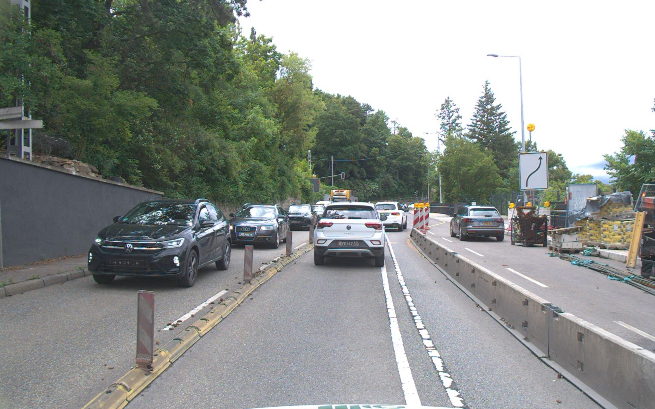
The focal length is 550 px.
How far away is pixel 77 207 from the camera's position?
43.9 ft

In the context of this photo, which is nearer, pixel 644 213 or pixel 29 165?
pixel 29 165

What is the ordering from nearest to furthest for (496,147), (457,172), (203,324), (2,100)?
(203,324)
(2,100)
(457,172)
(496,147)

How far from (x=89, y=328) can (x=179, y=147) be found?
1836 centimetres

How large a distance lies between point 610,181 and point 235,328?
21.6 metres

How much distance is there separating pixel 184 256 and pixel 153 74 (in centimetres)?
1684

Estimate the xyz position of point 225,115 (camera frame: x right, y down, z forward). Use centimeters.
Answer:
(-613, -468, 3145)

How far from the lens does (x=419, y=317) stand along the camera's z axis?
7.61 meters

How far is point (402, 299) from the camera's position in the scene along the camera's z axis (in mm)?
9089

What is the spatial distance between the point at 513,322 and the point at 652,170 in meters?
18.9

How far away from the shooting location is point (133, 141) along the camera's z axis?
21394 millimetres

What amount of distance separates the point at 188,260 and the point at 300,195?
50772 millimetres

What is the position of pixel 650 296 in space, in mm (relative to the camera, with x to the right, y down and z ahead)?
(5508, 1570, 9569)

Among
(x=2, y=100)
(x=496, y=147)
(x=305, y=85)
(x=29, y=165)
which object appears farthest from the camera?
(x=496, y=147)

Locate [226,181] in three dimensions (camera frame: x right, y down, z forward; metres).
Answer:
(-5.15, -0.89, 26.66)

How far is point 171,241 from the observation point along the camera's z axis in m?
9.65

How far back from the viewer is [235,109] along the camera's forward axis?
127ft

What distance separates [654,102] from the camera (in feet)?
70.5

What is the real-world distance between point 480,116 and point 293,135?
4146 centimetres

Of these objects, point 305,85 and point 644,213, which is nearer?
point 644,213

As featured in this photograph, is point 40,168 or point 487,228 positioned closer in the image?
point 40,168

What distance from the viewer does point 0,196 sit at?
402 inches

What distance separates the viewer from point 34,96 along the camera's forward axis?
36.8 ft
